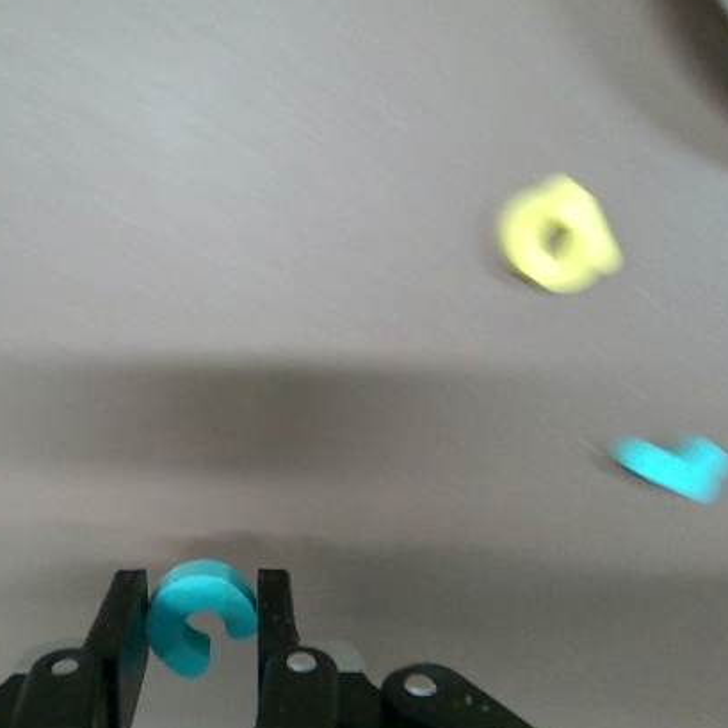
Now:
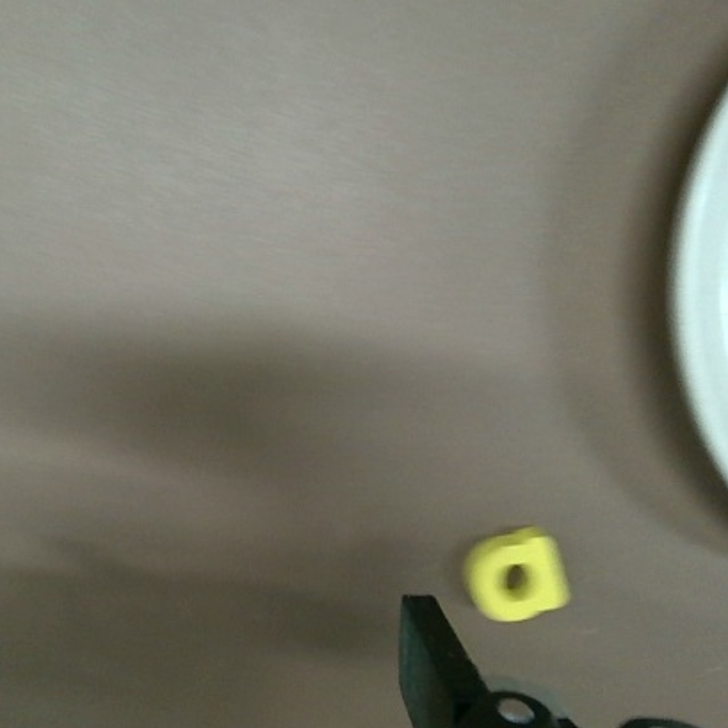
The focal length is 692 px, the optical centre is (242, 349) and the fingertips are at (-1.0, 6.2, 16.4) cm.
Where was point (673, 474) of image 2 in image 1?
[706, 95]
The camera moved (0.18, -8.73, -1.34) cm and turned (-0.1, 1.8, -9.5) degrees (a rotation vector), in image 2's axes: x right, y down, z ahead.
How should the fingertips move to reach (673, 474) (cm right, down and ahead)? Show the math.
Match in image 1: (706, 95)
Lens distortion: small
Without the rotation = (706, 95) rotated by (0.1, -1.8, 9.5) degrees = (710, 176)
Disparity in y = 176 − 474 = -298 px
Pixels from centre = 176 − 349 = -173 px
Depth = (focal length × move down − pixels from centre × move ahead) ÷ disparity = (692 × (-8.73) − (-173) × (-1.34)) ÷ (-298) = (-6041.16 − 231.82) ÷ (-298) = -6272.98 ÷ (-298) = 21.1 cm
Right of the camera = (x − centre x) × depth ÷ focal length = (673 − 242) × 21.1 ÷ 692 = 13.1 cm
Down from the camera = (y − centre y) × depth ÷ focal length = (474 − 349) × 21.1 ÷ 692 = 3.8 cm
Offset = (right, down, depth) − fingertips = (13.1, 3.8, 21.1) − (-1.0, 6.2, 16.4) = (14.1, -2.4, 4.7) cm
Between the fingers? no
